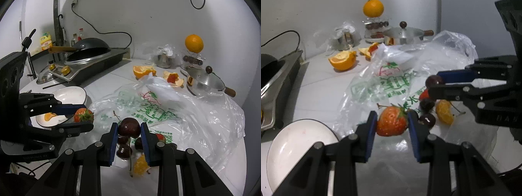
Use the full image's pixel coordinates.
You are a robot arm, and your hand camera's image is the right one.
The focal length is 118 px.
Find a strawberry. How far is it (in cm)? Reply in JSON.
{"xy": [391, 121], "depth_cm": 10.3}
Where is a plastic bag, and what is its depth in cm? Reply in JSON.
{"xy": [392, 80], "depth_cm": 29.1}
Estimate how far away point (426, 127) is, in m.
0.090
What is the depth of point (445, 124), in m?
0.189
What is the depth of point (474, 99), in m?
0.089
